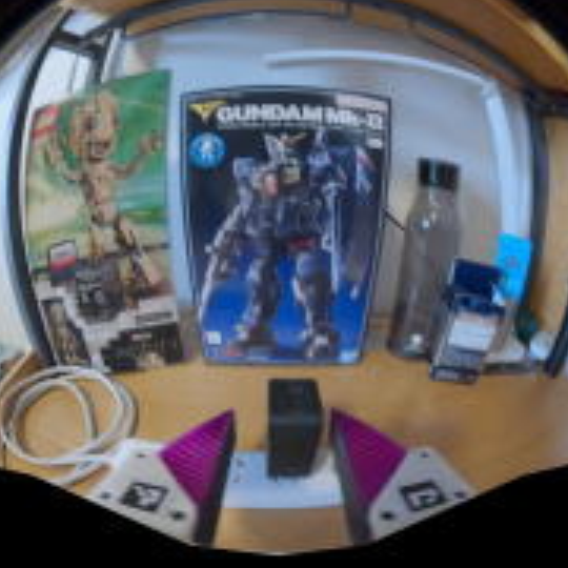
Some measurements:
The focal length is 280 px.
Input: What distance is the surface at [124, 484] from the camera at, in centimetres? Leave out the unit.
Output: 6.5
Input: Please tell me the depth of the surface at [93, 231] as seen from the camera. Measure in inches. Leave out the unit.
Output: 9.4
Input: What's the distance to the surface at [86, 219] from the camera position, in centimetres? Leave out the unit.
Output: 23.4
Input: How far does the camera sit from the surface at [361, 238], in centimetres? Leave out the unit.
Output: 25.6
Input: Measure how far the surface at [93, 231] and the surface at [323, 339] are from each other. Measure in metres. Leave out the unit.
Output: 0.283
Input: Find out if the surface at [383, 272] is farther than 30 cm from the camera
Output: Yes.
